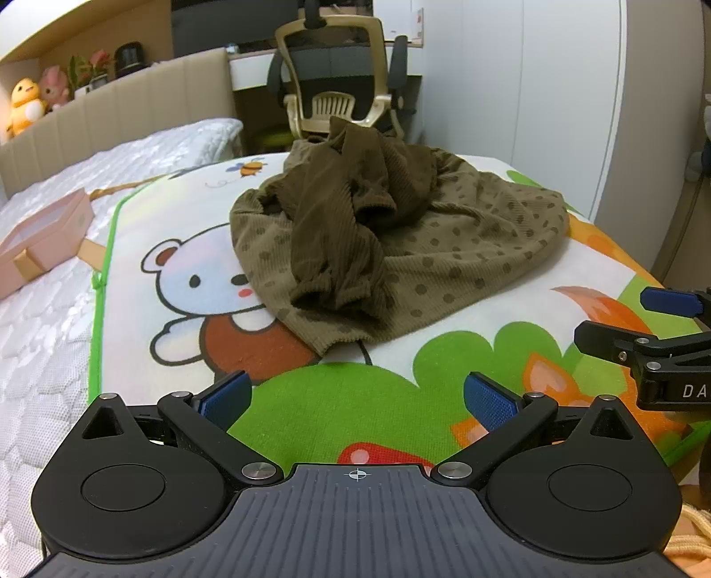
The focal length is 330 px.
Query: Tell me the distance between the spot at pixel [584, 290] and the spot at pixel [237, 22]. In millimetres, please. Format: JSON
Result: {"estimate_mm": 1888}
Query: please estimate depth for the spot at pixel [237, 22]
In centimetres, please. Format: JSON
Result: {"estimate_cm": 121.7}
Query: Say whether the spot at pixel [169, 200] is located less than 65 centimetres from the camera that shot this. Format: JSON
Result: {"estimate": true}
